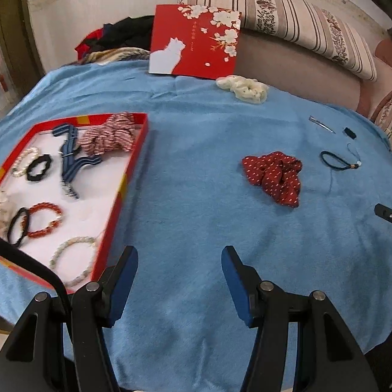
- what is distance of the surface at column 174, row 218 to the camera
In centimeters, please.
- 20.1 cm
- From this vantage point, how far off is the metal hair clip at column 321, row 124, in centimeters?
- 37.2 cm
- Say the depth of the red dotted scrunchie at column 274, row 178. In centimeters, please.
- 22.1 cm
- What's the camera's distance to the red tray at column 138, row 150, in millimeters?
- 241 mm
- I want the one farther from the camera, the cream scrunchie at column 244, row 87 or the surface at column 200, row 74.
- the surface at column 200, row 74
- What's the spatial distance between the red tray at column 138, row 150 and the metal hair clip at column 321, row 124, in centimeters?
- 44.1 cm
